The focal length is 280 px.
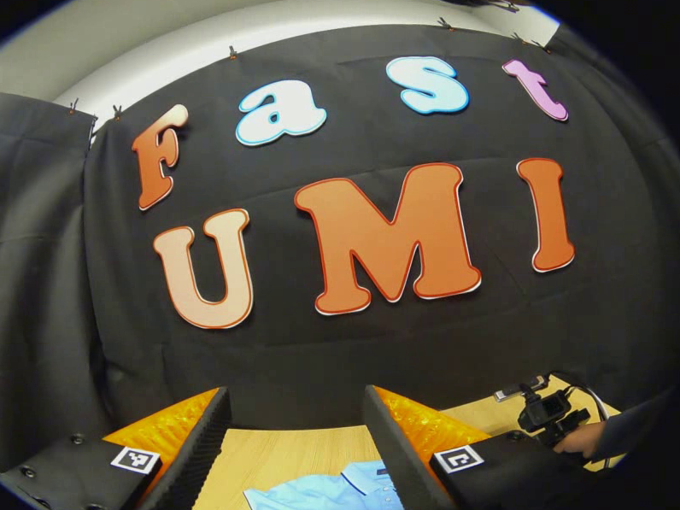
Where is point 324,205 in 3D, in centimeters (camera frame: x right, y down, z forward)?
(-2.8, -10.6, 50.5)

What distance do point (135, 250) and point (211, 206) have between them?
0.30m

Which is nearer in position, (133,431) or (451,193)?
(133,431)

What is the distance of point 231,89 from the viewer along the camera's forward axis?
0.54 meters

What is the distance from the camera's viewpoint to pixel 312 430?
588mm

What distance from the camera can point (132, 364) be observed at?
0.58 m

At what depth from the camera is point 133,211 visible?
1.929ft

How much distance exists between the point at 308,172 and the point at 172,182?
34.9cm

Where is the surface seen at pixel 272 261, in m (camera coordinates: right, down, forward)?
(-0.135, 0.015, 0.533)

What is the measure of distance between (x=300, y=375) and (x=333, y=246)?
33.4cm

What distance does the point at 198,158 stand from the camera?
54.9 centimetres

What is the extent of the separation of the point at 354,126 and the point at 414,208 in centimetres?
22.1

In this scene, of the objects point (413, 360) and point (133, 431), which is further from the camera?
point (413, 360)

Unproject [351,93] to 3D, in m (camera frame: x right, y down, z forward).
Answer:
(0.042, -0.401, 0.502)

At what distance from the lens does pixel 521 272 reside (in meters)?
0.48

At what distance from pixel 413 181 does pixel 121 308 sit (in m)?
0.83

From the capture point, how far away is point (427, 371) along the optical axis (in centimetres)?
51.9

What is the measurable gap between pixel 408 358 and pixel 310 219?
379mm

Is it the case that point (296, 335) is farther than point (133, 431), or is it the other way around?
point (296, 335)

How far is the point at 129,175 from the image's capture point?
0.59 meters

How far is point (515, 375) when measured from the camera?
499 millimetres
